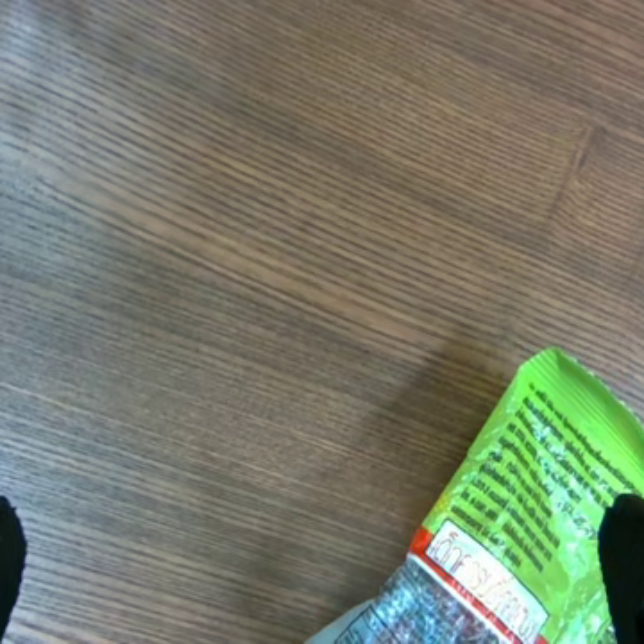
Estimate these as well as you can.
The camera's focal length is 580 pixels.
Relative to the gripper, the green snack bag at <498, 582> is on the right.
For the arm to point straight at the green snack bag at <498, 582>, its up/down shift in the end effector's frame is 0.067 metres down.
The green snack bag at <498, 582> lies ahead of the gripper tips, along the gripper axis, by 0.046 metres.
